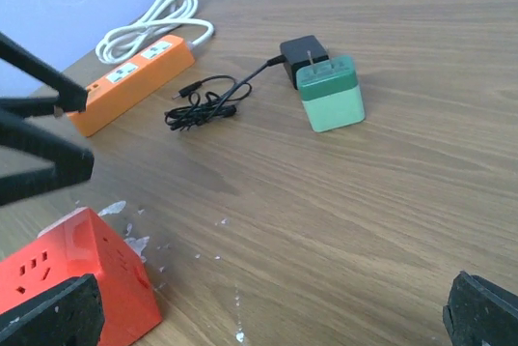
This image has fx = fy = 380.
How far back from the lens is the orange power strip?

About 42.6 centimeters.

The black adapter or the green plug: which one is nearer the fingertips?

The green plug.

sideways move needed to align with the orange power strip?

15.7 centimeters left.

